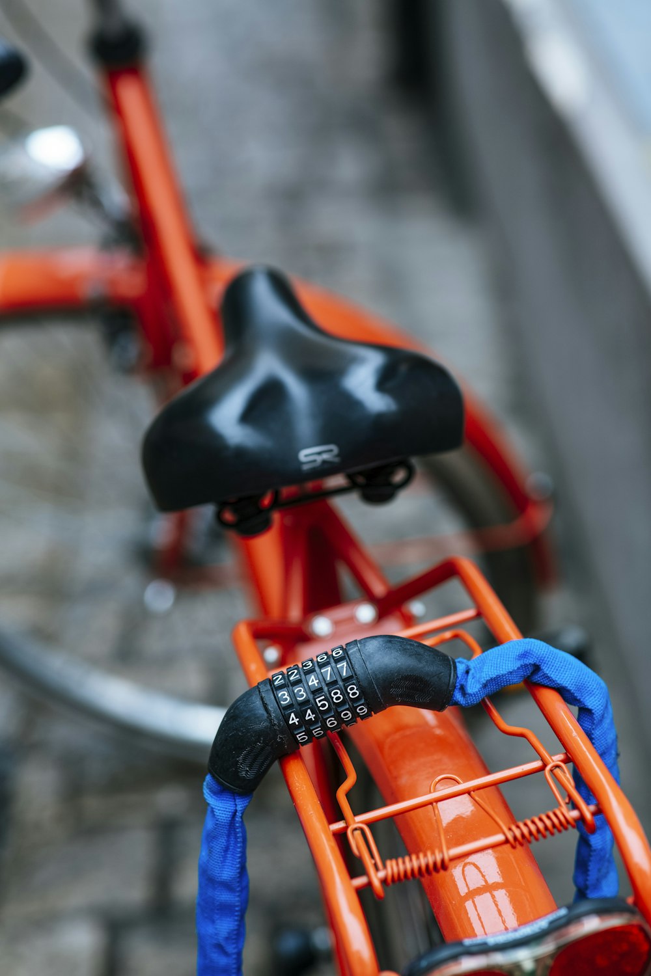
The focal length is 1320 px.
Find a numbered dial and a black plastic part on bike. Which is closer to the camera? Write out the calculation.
Numbered dial: at (319, 696), depth ≈ 63.5 cm
Black plastic part on bike: at (295, 405), depth ≈ 74.6 cm
Compare the depths: 63.5 < 74.6
Answer: numbered dial
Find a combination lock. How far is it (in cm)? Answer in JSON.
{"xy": [325, 703], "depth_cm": 63.5}
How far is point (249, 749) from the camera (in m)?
0.63
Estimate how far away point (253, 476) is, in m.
0.74
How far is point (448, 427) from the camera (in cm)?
77.0
